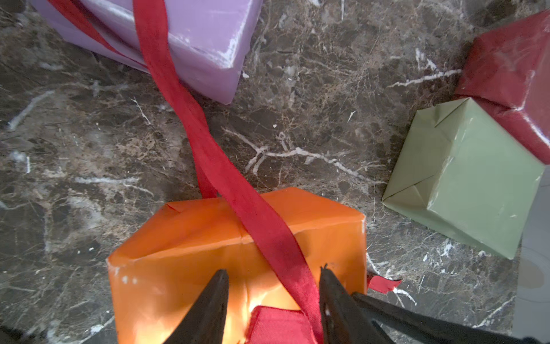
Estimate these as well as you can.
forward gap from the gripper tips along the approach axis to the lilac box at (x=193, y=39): 7.4 cm
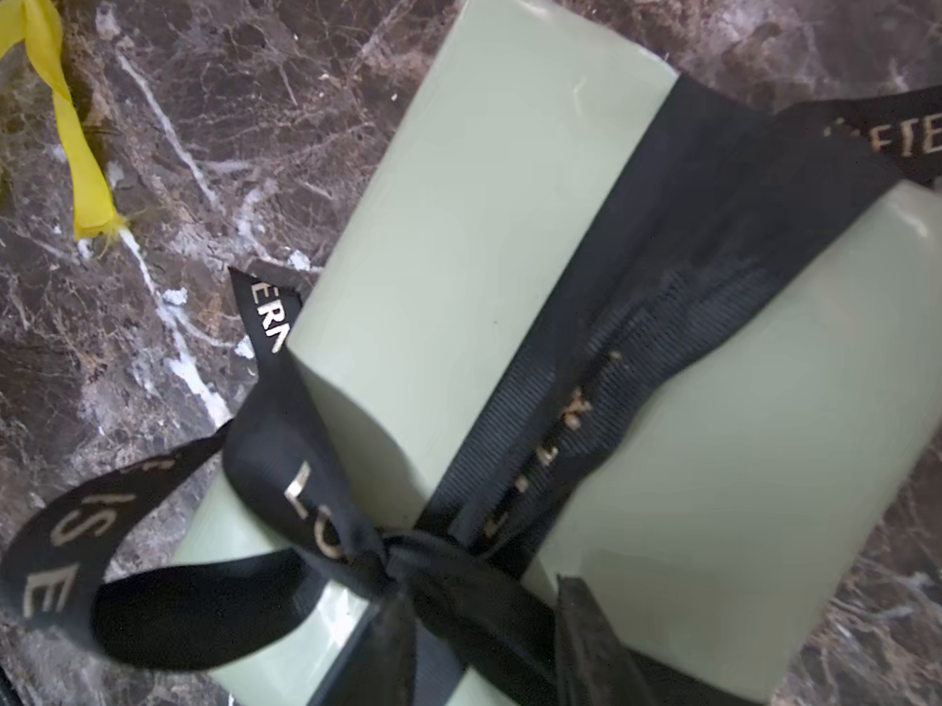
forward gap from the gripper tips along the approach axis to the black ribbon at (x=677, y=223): 3.4 cm
